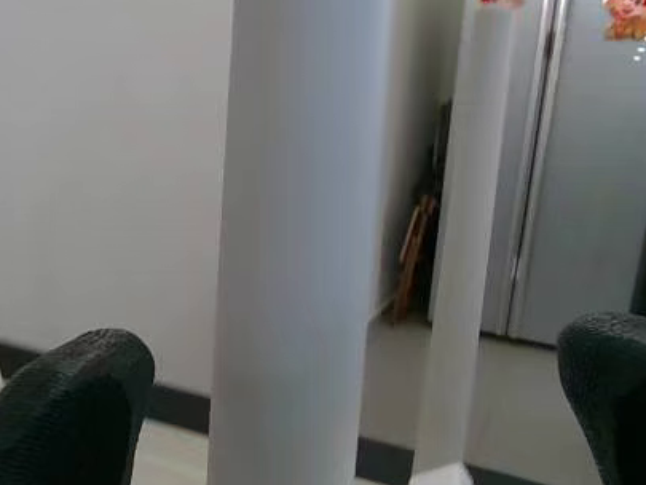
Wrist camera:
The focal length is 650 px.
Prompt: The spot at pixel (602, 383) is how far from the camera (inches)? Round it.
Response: 3 in

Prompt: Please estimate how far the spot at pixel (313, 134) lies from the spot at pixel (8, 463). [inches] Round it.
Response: 2 in

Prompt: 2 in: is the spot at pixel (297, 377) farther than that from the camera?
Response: Yes

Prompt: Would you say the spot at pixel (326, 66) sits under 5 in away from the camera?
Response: Yes

